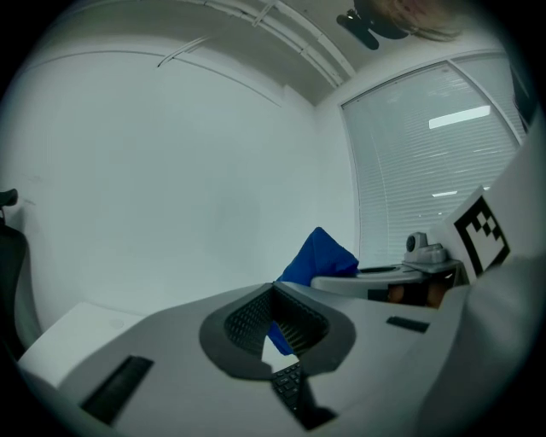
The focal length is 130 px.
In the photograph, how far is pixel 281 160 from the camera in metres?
0.765

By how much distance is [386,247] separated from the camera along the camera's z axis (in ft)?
1.835

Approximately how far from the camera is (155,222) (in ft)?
1.209

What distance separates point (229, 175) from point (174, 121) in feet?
1.211

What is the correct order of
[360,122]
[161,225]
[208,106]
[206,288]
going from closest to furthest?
[161,225] < [206,288] < [208,106] < [360,122]

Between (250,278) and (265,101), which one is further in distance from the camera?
(265,101)

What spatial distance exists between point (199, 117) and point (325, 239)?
2.461ft

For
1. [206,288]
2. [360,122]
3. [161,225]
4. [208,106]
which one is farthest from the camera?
[360,122]

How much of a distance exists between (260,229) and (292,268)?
0.499 m

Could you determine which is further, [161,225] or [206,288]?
[206,288]

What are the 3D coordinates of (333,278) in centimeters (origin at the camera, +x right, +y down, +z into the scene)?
(5.1, 5.1, 9.8)

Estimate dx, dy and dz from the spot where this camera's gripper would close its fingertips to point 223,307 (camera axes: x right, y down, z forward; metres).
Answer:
(-0.035, -0.005, -0.050)

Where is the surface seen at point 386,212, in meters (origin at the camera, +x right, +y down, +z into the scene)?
(0.625, -0.032, 0.587)

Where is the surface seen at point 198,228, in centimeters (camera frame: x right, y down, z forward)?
(-29.7, 3.8, 46.1)

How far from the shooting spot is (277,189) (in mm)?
722

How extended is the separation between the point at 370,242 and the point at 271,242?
1.861 feet

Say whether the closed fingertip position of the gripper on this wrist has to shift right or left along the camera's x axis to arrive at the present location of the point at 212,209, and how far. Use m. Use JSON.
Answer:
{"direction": "left", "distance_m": 0.262}

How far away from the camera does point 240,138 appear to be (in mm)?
606

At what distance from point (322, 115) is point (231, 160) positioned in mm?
1134

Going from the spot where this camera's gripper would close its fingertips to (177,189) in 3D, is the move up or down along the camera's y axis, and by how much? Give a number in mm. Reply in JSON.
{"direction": "up", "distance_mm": 165}

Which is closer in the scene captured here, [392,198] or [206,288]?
[206,288]

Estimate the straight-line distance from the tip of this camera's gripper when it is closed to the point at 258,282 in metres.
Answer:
0.546

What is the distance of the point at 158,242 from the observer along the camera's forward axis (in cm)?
36.8

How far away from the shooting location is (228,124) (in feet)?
1.864

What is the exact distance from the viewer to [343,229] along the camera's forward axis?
759mm

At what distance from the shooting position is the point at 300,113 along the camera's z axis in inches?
38.59

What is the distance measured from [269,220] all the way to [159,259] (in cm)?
51.3
